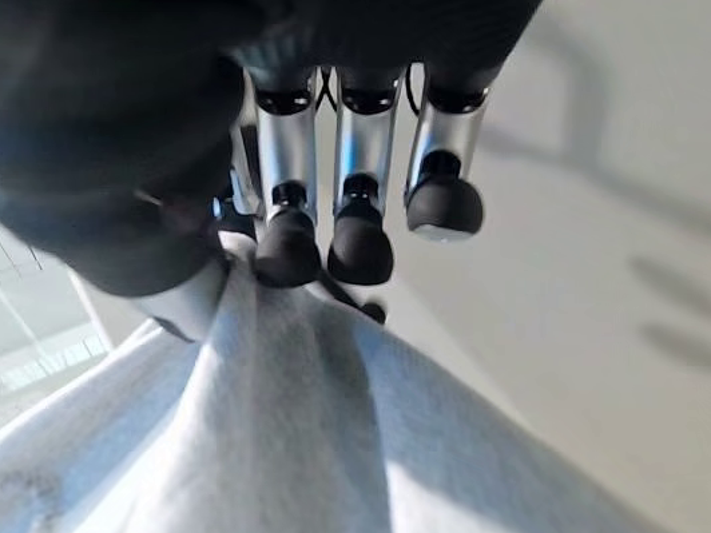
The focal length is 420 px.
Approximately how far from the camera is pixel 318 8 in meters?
0.066

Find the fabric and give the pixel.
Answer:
[251,472]

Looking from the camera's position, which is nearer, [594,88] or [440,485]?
[440,485]

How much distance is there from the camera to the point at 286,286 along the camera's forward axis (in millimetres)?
117

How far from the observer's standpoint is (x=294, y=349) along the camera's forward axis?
4.22 inches

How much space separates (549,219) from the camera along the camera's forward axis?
0.417 m

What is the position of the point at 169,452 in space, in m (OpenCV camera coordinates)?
(-0.038, 0.038, 0.083)

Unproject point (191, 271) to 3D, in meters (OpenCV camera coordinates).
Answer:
(-0.037, 0.001, 0.092)

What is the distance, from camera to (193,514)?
7.6 centimetres

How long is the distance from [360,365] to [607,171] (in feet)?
1.088

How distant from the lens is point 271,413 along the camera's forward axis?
0.309 ft

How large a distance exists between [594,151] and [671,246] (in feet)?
0.305

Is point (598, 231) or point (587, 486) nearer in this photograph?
point (587, 486)

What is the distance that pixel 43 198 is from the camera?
62mm

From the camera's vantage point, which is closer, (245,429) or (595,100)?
(245,429)

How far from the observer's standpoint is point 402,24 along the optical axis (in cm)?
7.5

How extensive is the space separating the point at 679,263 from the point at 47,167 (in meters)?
0.406

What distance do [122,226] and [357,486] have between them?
0.072 m
